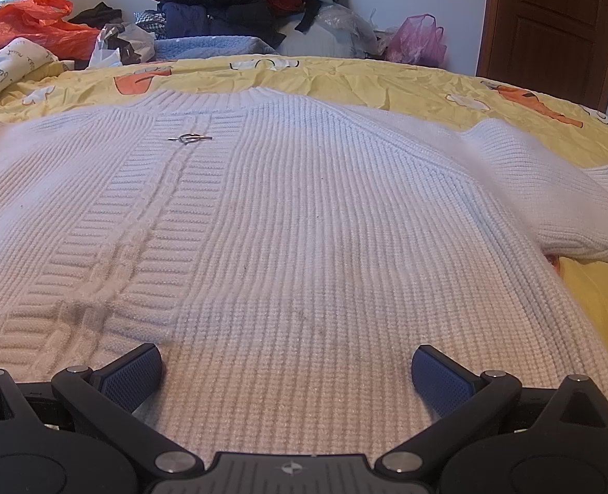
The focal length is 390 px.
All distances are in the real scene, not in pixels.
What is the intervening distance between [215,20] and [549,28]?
1.807 m

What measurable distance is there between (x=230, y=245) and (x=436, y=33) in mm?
1936

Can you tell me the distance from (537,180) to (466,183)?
7.6 centimetres

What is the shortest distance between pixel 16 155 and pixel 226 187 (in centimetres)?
22.2

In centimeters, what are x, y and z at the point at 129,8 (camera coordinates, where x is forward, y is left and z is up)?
(204.8, 115.9, 162.7)

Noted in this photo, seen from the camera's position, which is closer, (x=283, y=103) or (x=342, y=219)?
(x=342, y=219)

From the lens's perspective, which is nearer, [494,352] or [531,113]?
[494,352]

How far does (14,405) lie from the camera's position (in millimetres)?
57

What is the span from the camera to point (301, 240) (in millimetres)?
199

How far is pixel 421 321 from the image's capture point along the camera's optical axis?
15.8cm

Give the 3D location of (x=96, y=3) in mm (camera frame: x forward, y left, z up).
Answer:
(2025, 1434, 1731)

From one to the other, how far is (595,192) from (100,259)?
34.6 cm

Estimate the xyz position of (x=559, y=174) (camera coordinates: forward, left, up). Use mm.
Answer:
(249, -199, 57)

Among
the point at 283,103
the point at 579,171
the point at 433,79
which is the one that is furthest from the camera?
the point at 433,79

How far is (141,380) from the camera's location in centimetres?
11.1

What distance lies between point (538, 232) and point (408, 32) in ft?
6.050

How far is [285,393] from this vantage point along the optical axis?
5.12 inches

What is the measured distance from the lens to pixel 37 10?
62.3 cm

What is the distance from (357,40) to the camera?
1620mm

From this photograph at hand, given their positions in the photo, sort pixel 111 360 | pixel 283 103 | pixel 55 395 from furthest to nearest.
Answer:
1. pixel 283 103
2. pixel 111 360
3. pixel 55 395

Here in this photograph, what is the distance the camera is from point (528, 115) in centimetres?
42.3

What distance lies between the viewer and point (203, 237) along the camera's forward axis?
19.8cm

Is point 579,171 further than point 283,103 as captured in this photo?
No
